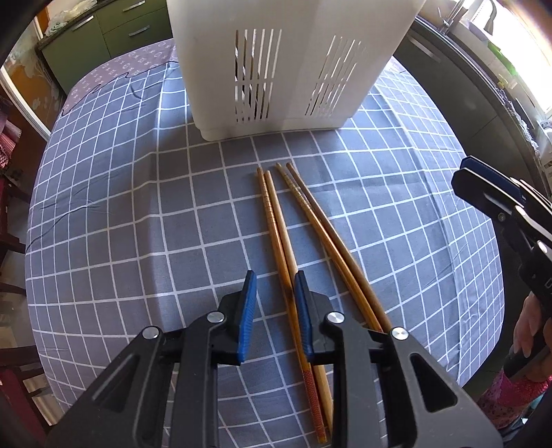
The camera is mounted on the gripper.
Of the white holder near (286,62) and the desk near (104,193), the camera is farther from the desk.
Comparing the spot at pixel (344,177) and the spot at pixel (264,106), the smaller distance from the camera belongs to the spot at pixel (264,106).
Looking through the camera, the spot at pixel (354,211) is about sixteen centimetres away.
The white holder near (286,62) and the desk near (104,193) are seventeen centimetres apart.
